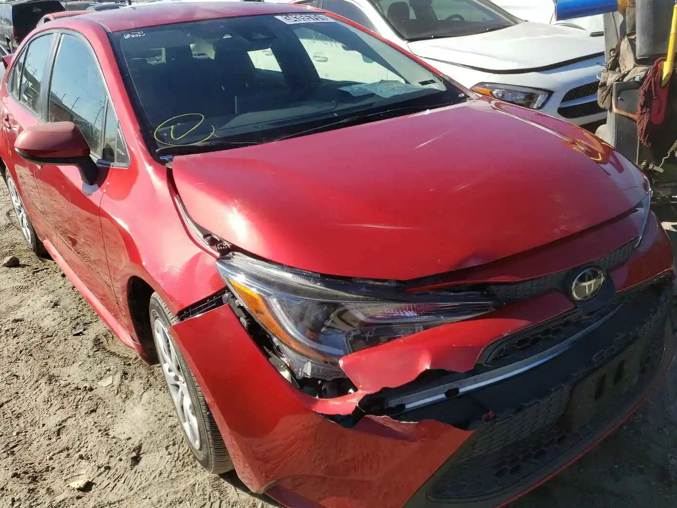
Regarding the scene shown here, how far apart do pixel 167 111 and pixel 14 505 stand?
162cm

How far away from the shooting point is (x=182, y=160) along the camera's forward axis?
7.51 ft

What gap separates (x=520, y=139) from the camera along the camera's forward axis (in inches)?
91.5

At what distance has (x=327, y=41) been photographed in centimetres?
337

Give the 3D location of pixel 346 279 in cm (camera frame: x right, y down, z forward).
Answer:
(2, 7, 172)

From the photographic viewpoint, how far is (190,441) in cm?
234

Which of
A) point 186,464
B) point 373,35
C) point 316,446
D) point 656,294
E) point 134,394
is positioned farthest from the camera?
point 373,35

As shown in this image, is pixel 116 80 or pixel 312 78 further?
pixel 312 78

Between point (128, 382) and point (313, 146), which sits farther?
point (128, 382)

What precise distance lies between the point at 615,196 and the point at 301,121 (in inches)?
49.1

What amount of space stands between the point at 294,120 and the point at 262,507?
1.50m

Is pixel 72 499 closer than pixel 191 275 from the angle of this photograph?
No

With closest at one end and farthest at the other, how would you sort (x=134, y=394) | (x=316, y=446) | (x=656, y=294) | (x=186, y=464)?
(x=316, y=446)
(x=656, y=294)
(x=186, y=464)
(x=134, y=394)

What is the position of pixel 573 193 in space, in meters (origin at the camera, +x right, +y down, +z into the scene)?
(0.73, -0.19, 1.98)

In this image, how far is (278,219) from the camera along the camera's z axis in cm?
186

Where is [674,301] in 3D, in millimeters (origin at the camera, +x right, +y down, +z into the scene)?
(1171, 164, 2199)

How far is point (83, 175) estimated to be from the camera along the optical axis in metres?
2.63

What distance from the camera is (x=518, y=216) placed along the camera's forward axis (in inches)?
72.7

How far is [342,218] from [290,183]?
0.28 metres

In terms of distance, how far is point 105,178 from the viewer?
2.54 m

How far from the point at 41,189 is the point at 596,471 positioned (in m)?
2.93

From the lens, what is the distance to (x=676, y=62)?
3630mm

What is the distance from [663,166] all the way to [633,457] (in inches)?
85.8
